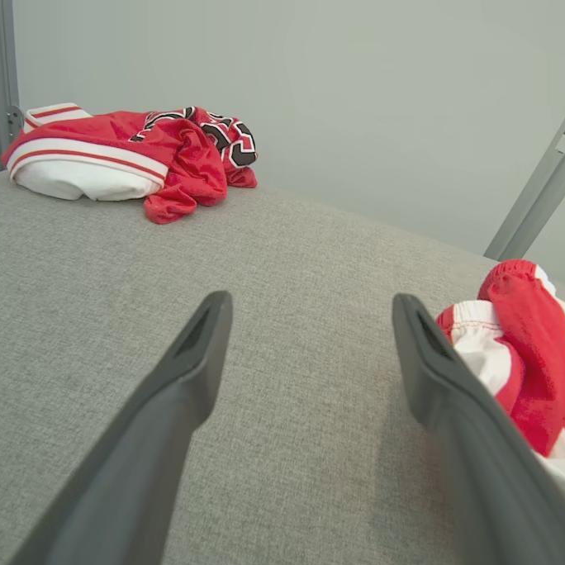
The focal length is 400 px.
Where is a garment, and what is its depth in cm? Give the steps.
Position in the image: (168, 158)
Opposite edges: (3, 160), (248, 167)
Size in pixels = sqrt((248 - 3)**2 + (167 - 160)**2) = 245 px
Real size ~ 21.9 cm
Distance = focal length * real size / size in pixels = 400 * 21.9 / 245 = 35.8 cm
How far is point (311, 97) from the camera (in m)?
0.681
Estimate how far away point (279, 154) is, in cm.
74.1
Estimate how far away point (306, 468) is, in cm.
19.4
